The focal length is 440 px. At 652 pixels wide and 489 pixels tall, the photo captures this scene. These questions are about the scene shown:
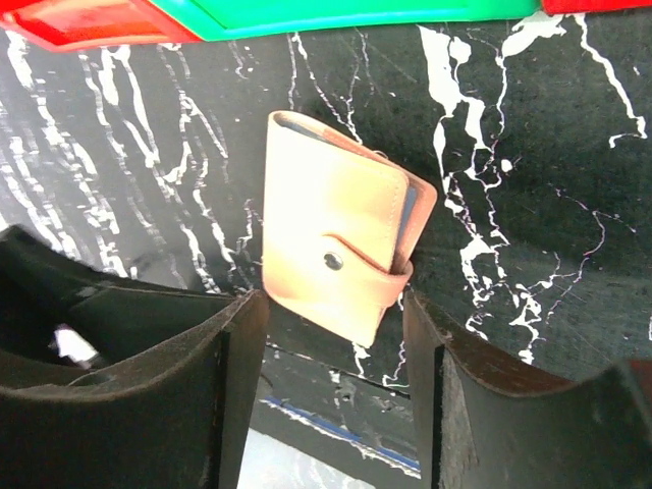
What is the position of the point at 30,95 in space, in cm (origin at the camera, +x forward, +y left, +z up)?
(35.1, 22.5, 11.4)

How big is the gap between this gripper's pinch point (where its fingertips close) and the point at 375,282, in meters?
0.05

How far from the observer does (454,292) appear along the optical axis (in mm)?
200

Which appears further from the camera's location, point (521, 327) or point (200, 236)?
point (200, 236)

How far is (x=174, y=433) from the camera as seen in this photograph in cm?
7.1

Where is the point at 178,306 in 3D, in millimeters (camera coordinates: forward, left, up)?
(230, 75, -31)

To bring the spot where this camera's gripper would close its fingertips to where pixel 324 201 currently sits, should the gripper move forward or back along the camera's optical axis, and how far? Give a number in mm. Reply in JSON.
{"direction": "forward", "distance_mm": 42}

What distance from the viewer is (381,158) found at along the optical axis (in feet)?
0.61

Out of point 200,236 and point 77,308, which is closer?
point 77,308

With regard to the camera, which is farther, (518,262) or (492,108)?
(518,262)

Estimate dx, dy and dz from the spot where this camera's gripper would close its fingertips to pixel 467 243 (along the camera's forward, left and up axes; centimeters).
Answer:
(3.4, -5.8, 1.9)

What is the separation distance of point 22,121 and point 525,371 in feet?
1.43

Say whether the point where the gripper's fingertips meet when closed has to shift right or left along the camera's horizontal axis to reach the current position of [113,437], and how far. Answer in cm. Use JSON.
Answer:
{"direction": "left", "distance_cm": 2.8}

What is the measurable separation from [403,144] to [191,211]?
170mm

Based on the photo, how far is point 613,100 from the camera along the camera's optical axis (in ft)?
0.42

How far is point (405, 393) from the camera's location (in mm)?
258

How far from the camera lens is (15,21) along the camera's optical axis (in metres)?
0.21

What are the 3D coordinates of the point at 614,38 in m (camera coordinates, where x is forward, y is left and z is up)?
(0.120, -0.083, 0.059)

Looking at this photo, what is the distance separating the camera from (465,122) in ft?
0.52

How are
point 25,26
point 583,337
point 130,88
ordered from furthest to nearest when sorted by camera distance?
point 130,88
point 25,26
point 583,337

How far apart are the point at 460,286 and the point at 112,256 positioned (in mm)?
334

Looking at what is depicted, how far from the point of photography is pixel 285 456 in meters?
0.41

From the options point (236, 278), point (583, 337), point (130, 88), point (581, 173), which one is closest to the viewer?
point (581, 173)

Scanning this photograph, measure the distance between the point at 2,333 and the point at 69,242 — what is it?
1.001 ft

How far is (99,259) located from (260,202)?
26.2cm

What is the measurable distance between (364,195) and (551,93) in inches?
2.96

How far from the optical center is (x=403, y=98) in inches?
6.64
